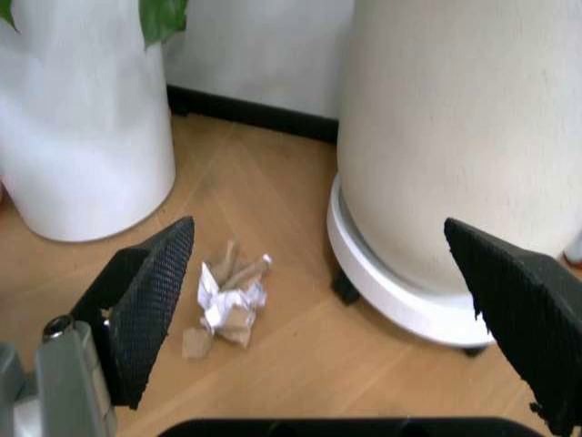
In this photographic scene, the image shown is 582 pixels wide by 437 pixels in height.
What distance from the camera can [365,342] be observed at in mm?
561

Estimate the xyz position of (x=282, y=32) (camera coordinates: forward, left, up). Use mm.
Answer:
(842, 15, 406)

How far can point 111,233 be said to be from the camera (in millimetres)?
656

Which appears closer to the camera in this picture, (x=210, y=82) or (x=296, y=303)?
(x=296, y=303)

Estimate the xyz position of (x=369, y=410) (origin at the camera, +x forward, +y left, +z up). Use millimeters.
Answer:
(488, -136, -234)

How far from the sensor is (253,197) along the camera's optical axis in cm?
79.2

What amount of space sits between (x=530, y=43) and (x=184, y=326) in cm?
58.1

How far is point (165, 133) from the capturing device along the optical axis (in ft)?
2.284

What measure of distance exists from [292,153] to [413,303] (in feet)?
1.785

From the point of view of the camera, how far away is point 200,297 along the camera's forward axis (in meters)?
0.546

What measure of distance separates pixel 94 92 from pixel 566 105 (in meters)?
0.666

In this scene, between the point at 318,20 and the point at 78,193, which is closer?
the point at 78,193

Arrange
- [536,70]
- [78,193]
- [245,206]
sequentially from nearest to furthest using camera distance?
[536,70], [78,193], [245,206]

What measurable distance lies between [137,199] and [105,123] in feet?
0.502

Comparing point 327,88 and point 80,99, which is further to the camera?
point 327,88

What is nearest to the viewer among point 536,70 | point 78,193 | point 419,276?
point 536,70

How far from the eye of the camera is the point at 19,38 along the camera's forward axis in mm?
441

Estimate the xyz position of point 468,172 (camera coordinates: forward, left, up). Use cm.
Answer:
(35.6, -22.0, 4.5)

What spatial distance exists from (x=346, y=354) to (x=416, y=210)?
0.798 feet

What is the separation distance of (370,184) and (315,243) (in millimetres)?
251

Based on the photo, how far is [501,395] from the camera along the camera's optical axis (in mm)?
515

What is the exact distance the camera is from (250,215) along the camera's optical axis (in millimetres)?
749

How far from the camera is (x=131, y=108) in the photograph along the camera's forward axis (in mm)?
577
